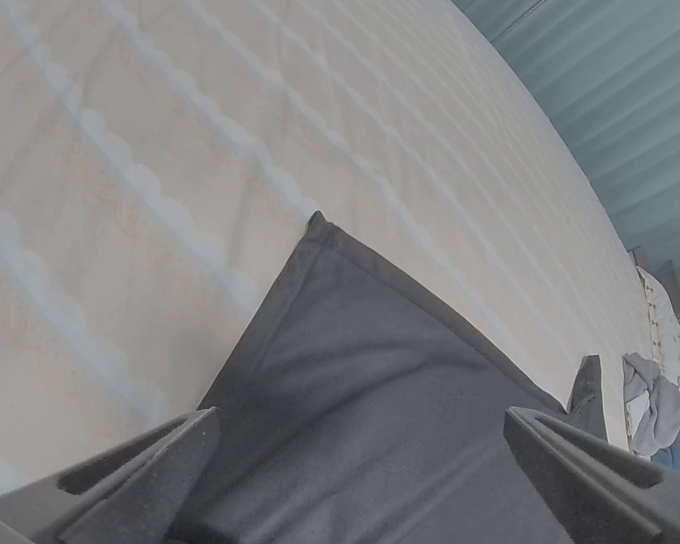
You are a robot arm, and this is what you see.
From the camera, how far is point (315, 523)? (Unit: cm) ~14.6cm
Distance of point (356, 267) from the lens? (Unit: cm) ~22.1cm
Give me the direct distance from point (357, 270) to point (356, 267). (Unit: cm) ~0.2cm
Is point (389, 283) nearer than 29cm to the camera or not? yes
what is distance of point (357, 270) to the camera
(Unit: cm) ~22.1cm
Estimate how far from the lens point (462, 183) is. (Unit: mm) ~357mm
